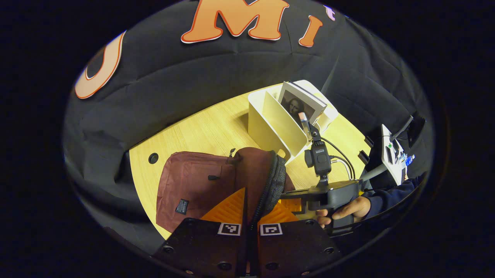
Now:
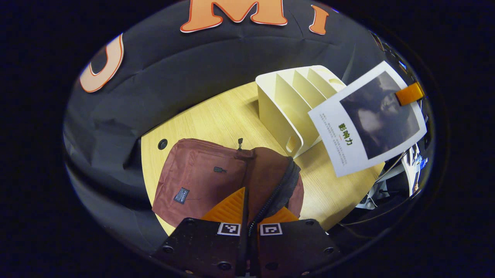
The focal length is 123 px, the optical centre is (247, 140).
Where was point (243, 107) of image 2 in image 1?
[232, 121]
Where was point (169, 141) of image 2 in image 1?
[160, 155]
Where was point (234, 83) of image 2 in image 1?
[222, 97]
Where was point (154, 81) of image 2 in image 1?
[147, 93]
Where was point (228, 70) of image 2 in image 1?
[219, 85]
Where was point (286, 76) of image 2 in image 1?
[273, 92]
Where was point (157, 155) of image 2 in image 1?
[149, 169]
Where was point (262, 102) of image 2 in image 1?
[252, 117]
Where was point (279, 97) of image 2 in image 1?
[267, 112]
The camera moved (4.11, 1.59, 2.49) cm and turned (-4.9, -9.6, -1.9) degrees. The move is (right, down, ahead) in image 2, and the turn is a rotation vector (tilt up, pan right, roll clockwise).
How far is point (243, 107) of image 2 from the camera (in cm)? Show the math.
In image 1: (232, 121)
Lens distortion: too large to triangulate
Estimated depth ≈ 49.4 cm
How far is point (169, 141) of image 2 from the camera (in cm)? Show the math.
In image 1: (160, 155)
Lens distortion: too large to triangulate
Estimated depth ≈ 42.6 cm
